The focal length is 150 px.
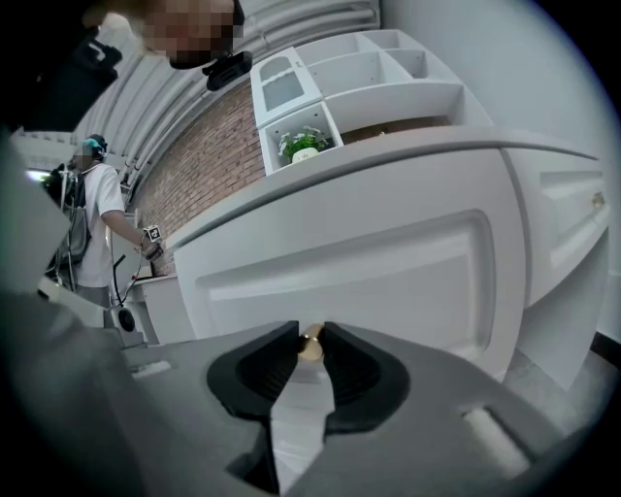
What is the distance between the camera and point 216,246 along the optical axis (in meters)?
0.126

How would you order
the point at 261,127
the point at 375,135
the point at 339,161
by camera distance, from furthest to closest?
the point at 375,135 > the point at 261,127 > the point at 339,161

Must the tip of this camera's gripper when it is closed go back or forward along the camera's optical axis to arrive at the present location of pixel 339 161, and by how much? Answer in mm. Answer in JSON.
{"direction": "back", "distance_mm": 21}

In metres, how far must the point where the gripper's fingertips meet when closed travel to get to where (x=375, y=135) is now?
0.941

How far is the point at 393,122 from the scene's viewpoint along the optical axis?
610mm

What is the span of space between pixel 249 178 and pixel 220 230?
0.940 m

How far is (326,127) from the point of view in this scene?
0.558 meters

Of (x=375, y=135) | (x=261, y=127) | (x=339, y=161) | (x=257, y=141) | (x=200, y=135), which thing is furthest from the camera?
(x=200, y=135)

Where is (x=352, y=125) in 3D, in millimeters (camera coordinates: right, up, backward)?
(207, 625, -595)

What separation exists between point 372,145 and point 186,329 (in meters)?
0.914

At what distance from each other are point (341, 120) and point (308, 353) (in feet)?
2.745

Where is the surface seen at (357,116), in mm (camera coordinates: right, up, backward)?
(218, 629, -538)

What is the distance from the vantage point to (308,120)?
0.504 m

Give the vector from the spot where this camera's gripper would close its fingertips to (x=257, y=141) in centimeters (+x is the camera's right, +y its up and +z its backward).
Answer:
(-37.3, 81.2, -75.0)

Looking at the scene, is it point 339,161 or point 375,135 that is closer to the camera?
point 339,161

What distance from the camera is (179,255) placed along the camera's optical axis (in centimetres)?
14.6

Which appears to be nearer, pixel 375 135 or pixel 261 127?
pixel 261 127

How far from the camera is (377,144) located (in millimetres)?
73

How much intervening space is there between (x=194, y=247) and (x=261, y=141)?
586mm

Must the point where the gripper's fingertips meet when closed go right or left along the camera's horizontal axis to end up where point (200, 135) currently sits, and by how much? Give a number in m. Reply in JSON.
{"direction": "left", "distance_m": 1.111}

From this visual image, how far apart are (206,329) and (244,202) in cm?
16.1

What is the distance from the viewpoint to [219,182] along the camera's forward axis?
3.132 ft

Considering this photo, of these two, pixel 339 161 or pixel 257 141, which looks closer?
pixel 339 161

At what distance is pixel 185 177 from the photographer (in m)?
1.080

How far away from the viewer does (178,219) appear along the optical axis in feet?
3.697

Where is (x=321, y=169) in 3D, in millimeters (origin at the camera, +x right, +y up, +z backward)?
(6, 52, -89)

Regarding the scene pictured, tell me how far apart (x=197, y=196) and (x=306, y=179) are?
1415mm
